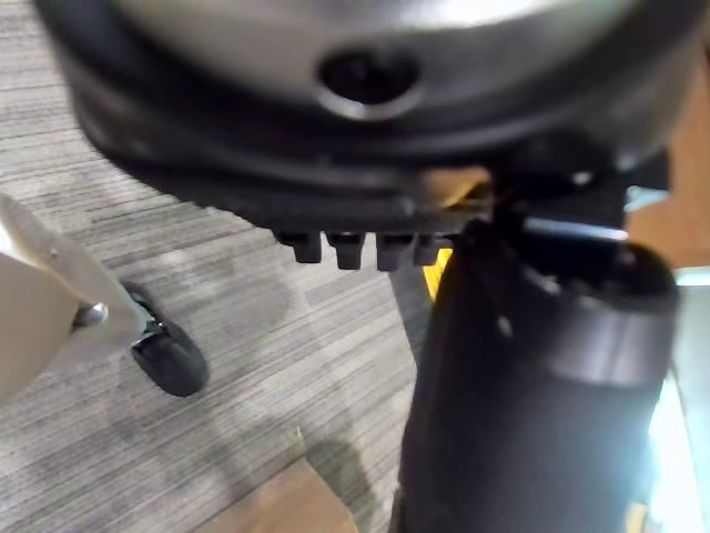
Find the distance between the spot at (652, 283) and the camera. 4.7 cm
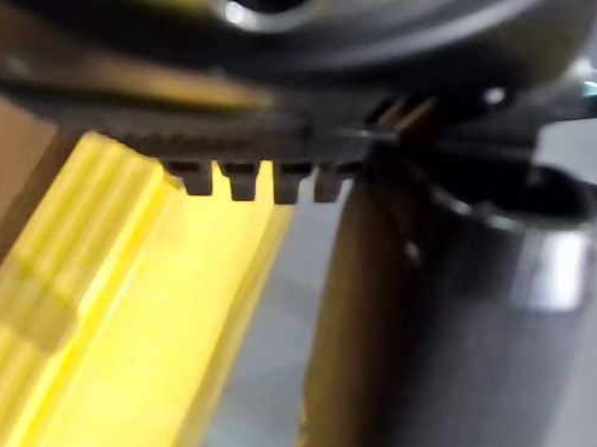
Find the distance between the spot at (53, 237) and the camera. 15.8 cm
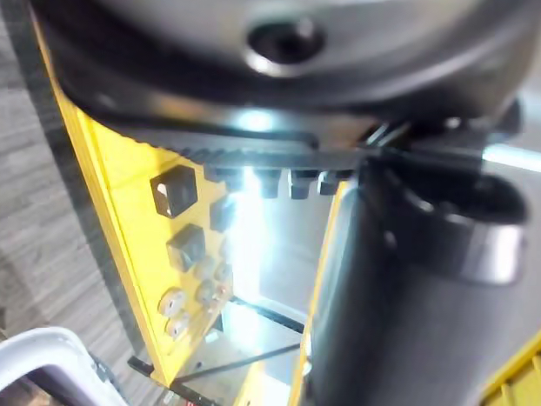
Find the distance between the spot at (110, 200) and the camera. 63.9 cm
